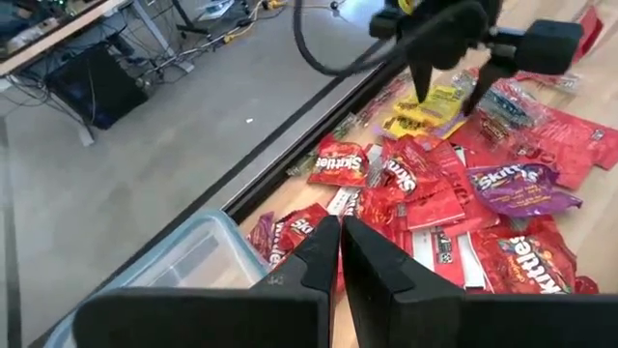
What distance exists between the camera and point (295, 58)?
232.8cm

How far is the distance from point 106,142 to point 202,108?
876mm

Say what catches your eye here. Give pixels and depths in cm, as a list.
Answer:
- yellow packet [424, 110]: 37.6 cm

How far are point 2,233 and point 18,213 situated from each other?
162mm

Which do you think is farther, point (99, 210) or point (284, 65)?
point (284, 65)

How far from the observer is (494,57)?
11.36 inches

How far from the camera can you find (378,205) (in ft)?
0.972

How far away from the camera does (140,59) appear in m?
2.941

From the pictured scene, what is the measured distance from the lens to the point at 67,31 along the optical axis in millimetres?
2341

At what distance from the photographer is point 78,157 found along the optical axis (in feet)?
8.142

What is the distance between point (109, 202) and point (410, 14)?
2180 millimetres

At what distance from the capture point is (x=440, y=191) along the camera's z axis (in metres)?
0.297

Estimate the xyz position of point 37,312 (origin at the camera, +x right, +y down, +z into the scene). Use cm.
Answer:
(-141.0, 69.9, 158.9)

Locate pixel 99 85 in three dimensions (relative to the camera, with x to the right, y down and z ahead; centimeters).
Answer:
(-173.6, -74.4, 253.4)

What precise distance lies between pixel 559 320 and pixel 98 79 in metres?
3.143

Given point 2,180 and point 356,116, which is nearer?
point 356,116

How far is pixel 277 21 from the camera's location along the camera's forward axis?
2.824 metres

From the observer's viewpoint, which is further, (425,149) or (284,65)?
(284,65)
